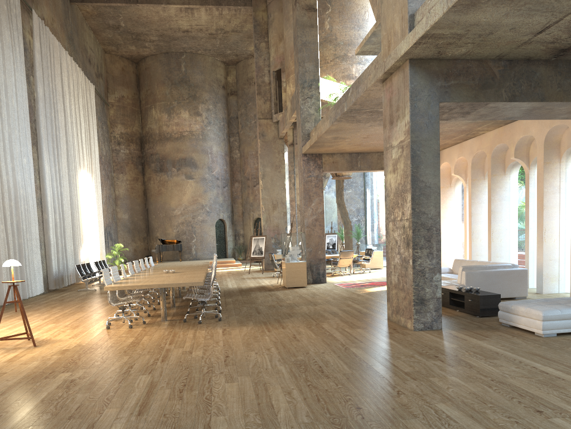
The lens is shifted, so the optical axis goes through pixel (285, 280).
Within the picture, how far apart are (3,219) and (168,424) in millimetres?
10455

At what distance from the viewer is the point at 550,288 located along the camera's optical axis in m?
10.6

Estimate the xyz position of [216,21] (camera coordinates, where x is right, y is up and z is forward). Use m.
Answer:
(-3.24, 12.09, 22.88)

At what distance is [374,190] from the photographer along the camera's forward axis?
32.0 meters

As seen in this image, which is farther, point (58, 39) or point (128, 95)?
point (128, 95)

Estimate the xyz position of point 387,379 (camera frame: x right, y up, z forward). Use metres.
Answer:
(1.01, -0.98, 4.88)

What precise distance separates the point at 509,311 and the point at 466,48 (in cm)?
369

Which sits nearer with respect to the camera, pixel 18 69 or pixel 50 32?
pixel 18 69

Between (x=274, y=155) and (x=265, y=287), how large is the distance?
29.0ft

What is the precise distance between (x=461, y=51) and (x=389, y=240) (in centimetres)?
287

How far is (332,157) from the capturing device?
14538 mm

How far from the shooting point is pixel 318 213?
14628 mm

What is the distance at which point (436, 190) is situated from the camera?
7.06 metres

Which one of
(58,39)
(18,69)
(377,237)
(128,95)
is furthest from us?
(377,237)

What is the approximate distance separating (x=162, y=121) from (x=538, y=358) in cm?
2534

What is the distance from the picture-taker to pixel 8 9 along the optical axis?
13125 millimetres

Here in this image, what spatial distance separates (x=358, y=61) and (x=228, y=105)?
1344 cm

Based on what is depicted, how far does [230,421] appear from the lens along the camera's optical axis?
3931 millimetres

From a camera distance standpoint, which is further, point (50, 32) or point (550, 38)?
point (50, 32)

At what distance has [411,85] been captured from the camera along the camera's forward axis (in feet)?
22.6

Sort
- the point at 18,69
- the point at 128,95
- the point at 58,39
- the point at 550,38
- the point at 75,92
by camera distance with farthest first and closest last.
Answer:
the point at 128,95
the point at 75,92
the point at 58,39
the point at 18,69
the point at 550,38

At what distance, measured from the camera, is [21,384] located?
523cm

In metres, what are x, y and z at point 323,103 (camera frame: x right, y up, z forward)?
(1.36, 6.32, 17.44)
